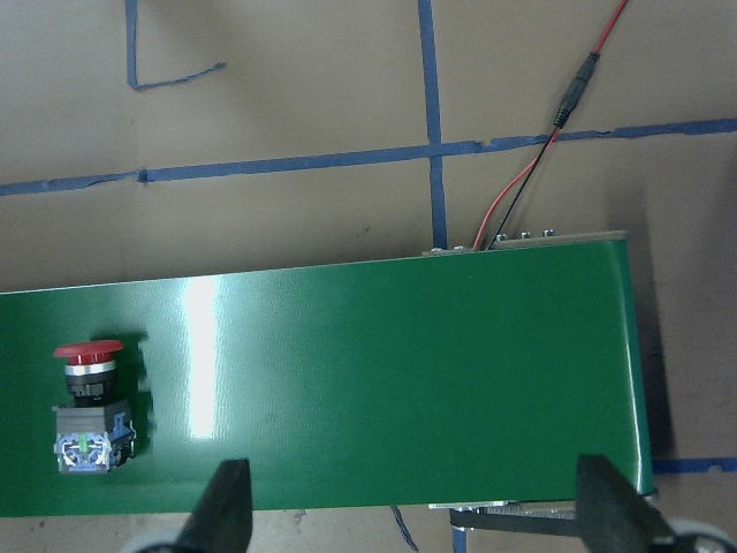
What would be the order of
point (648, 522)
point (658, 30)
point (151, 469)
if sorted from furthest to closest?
point (658, 30) → point (151, 469) → point (648, 522)

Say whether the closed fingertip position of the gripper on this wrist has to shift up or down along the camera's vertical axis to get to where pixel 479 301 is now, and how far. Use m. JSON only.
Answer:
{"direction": "up", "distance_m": 0.042}

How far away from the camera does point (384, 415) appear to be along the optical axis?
332 millimetres

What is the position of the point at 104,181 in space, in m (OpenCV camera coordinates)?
(-0.218, -0.078, 0.438)

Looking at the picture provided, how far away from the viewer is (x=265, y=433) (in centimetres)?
34.0

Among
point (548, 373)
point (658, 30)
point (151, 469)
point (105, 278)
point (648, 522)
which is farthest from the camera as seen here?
point (105, 278)

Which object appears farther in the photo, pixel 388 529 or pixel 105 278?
pixel 105 278

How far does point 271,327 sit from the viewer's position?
34.4cm

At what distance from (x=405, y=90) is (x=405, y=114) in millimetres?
19

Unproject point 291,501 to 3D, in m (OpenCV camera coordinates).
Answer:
(-0.049, 0.140, 0.333)

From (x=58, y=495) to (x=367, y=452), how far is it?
8.36 inches

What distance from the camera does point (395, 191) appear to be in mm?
409

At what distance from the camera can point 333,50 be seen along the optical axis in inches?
16.60

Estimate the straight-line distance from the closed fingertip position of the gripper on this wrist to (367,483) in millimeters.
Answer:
183

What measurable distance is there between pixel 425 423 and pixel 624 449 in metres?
0.116

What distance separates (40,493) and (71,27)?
37.0cm

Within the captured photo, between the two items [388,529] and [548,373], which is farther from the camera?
[388,529]

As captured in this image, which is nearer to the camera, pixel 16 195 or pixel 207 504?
pixel 207 504

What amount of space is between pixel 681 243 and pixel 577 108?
123mm

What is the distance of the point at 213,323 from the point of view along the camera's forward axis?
0.349 metres

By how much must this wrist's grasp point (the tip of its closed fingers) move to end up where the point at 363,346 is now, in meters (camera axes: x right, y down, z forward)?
(-0.017, -0.014, 0.176)

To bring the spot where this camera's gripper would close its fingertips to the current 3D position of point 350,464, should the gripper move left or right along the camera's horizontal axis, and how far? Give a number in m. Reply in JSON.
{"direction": "left", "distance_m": 0.024}

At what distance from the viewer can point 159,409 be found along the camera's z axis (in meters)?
0.352

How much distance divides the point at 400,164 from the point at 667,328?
227 mm

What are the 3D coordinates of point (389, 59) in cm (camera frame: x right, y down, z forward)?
(1.5, -16.9, 41.6)

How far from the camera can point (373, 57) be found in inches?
16.43

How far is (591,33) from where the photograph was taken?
0.398 metres
